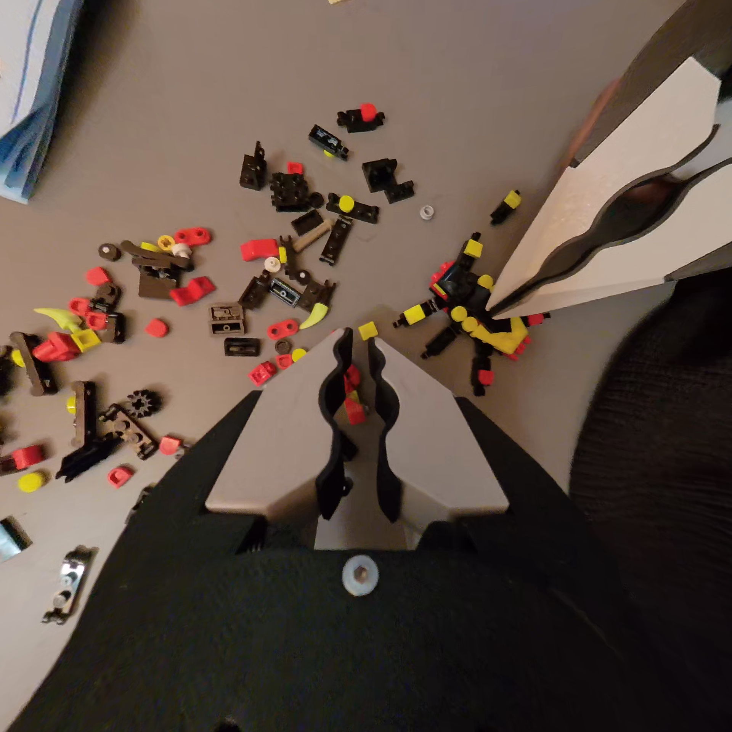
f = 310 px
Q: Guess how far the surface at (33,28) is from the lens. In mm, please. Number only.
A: 127
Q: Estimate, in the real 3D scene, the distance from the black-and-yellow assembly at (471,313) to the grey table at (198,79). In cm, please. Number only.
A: 19
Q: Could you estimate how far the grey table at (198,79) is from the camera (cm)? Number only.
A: 16
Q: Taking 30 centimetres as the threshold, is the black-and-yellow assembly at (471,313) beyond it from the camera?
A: No
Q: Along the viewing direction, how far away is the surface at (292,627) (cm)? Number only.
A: 4
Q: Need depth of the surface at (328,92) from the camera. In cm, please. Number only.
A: 17
